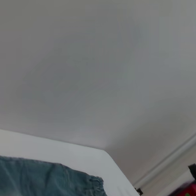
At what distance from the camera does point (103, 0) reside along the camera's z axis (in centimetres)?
47.2

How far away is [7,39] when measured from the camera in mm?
418

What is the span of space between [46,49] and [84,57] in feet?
0.298

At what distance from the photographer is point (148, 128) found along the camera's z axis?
1.016 metres

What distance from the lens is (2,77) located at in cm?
46.7

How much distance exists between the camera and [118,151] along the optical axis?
40.43 inches

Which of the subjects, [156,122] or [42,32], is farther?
[156,122]

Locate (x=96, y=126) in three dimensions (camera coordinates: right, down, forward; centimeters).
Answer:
(-0.4, 7.4, 78.8)

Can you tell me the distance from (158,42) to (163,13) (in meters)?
0.077

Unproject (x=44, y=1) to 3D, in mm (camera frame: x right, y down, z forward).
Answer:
(-71, -128, 405)

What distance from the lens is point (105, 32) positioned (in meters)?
0.530

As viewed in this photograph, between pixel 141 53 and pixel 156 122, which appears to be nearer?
pixel 141 53

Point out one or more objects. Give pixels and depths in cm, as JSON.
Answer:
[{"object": "shorts", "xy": [11, 188], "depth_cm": 45.1}]

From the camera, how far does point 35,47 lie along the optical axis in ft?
1.506

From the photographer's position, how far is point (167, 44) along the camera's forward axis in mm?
684

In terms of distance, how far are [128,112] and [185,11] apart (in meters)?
0.314

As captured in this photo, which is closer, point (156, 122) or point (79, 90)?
point (79, 90)

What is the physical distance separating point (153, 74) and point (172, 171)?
1.470m
